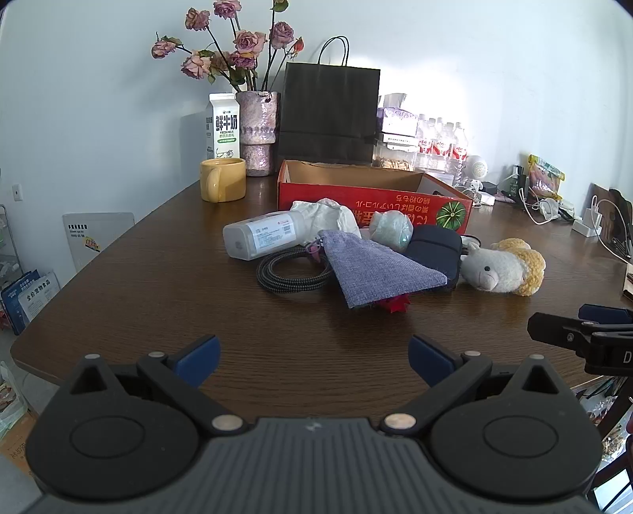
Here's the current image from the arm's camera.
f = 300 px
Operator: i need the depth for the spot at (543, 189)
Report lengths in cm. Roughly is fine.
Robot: approx. 83cm
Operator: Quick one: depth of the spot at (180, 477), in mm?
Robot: approx. 39mm
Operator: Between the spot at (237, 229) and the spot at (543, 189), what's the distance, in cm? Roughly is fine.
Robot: approx. 110cm
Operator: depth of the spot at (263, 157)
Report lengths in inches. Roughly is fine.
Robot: approx. 30in
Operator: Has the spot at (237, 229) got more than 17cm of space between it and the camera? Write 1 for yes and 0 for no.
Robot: 1
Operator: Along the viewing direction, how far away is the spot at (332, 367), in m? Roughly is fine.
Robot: approx. 0.22m
